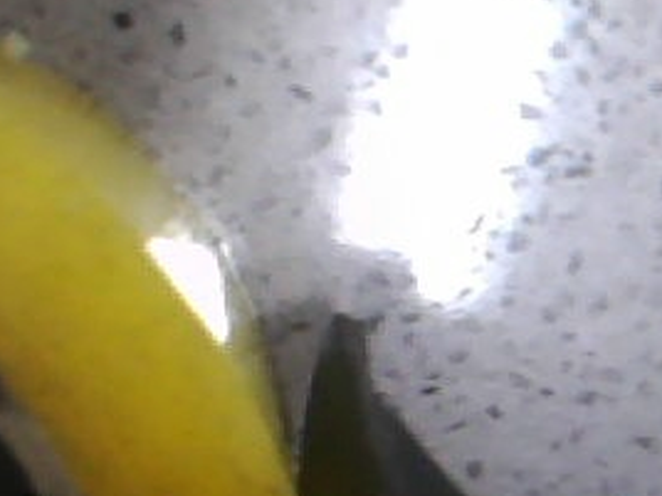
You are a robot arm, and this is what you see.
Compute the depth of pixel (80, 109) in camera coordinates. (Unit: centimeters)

12.5

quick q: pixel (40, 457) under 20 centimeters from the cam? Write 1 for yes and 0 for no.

1

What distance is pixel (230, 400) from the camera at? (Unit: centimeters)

9.1

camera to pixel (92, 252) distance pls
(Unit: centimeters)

8.7

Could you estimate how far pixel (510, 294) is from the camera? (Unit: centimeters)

13.7

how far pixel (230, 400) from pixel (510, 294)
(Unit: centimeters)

5.4

